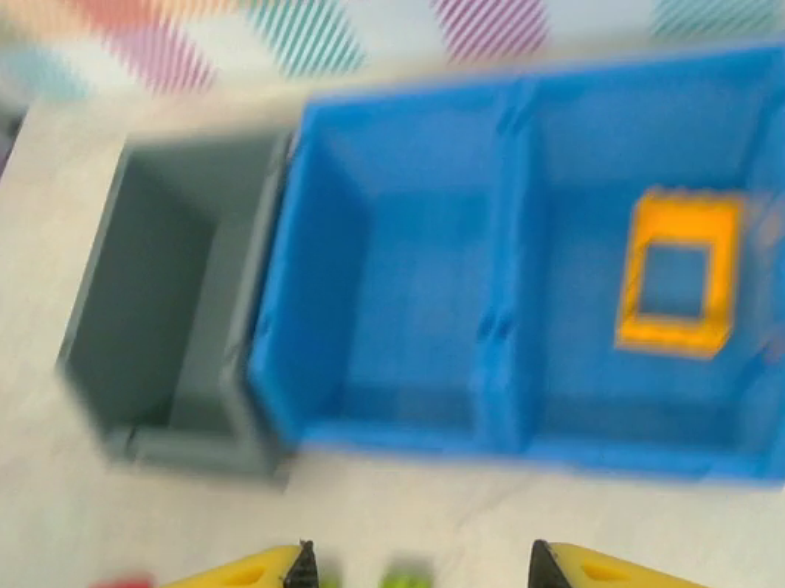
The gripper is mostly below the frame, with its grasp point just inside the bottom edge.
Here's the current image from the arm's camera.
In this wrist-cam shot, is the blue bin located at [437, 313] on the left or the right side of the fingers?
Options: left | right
right
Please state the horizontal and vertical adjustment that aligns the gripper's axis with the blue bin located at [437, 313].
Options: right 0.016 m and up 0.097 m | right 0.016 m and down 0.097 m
right 0.016 m and down 0.097 m
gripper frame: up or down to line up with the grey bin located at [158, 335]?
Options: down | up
down
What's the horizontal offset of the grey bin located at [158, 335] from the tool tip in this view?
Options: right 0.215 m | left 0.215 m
left 0.215 m
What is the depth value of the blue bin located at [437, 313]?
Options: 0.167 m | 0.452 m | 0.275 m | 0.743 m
0.452 m
